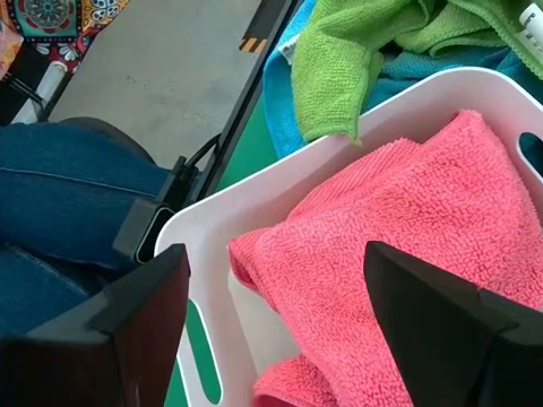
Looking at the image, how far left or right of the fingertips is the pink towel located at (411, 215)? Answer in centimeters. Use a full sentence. Measured left/right from the fingertips, the pink towel located at (411, 215) sits 6.8 cm right.
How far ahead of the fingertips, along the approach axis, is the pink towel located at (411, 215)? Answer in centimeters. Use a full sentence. The forward offset of the pink towel located at (411, 215) from the gripper's fingertips along the approach axis is 6.0 cm.
